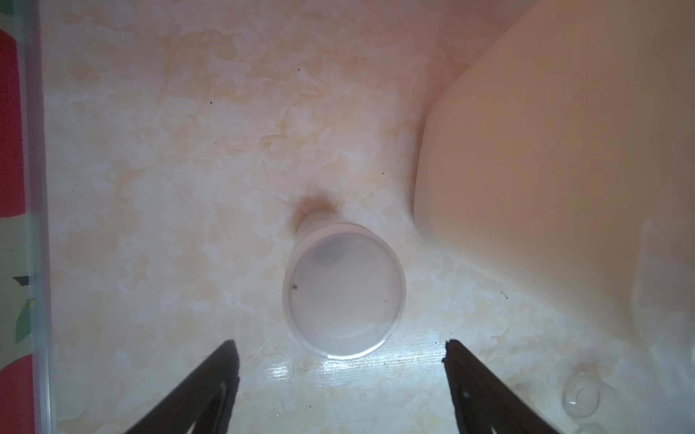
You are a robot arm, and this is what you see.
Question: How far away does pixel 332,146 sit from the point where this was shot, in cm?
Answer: About 28 cm

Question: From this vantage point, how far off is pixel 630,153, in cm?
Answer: About 8 cm

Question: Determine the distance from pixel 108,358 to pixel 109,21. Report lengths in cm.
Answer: About 32 cm

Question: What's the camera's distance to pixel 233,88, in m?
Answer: About 0.26 m

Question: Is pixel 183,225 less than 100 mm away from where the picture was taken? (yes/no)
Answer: No

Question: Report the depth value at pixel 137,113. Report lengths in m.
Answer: About 0.25 m

